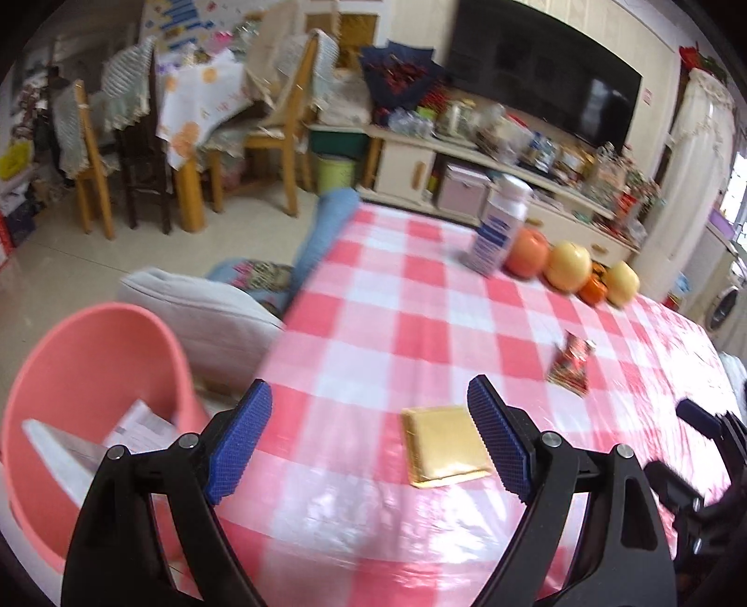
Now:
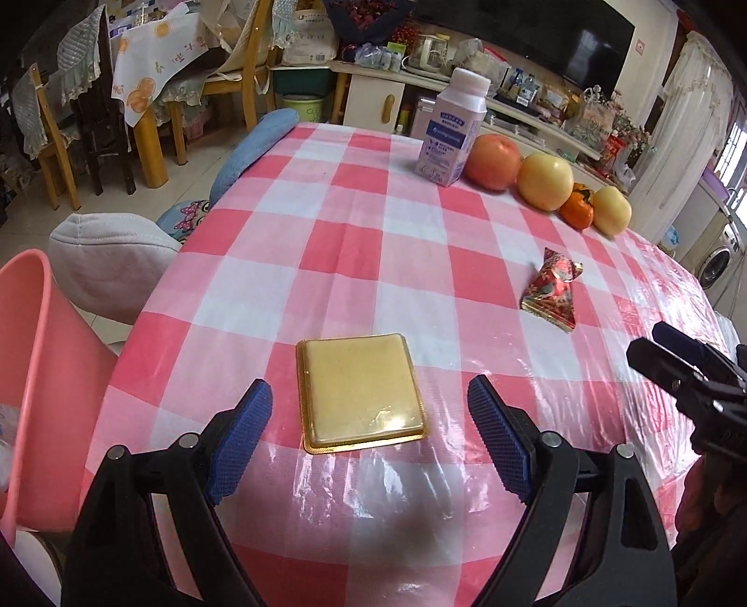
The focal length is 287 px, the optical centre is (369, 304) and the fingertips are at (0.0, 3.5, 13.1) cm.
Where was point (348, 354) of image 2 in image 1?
[441, 420]
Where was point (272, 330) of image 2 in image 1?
[380, 402]
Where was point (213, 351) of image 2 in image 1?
[337, 418]
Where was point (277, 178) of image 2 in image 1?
[357, 267]
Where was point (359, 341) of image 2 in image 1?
[447, 412]
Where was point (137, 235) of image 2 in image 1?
[238, 308]
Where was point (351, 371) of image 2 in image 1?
[445, 432]
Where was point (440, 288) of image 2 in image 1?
[493, 369]
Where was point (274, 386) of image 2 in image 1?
[388, 444]
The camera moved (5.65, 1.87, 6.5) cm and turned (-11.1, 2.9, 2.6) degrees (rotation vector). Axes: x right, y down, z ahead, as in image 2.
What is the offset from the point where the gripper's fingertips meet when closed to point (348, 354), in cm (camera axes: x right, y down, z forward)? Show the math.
Match in image 1: (441, 420)
Lens distortion: too large to triangulate
Depth ≈ 14.7 cm
Right of the camera = (x - centre x) * depth / focal length = (348 - 369) * 14.7 / 287 = -1.1 cm
Down from the camera = (y - centre y) * depth / focal length = (354 - 304) * 14.7 / 287 = 2.6 cm
Offset = (right, down, depth) - fingertips = (-1.1, 2.6, 14.7) - (0.0, 3.5, 13.1) = (-1.1, -0.9, 1.6) cm
Would closing now pinch that exact spot? no
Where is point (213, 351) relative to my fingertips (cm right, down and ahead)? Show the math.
Match in image 1: (337, 418)
Lens distortion: too large to triangulate
Depth ≈ 14.4 cm
Right of the camera ≈ -8.8 cm
Down from the camera ≈ 2.7 cm
Offset = (right, down, depth) - fingertips = (-8.8, 2.7, 14.4) - (0.0, 3.5, 13.1) = (-8.8, -0.8, 1.3) cm
Would closing now pinch that exact spot? no
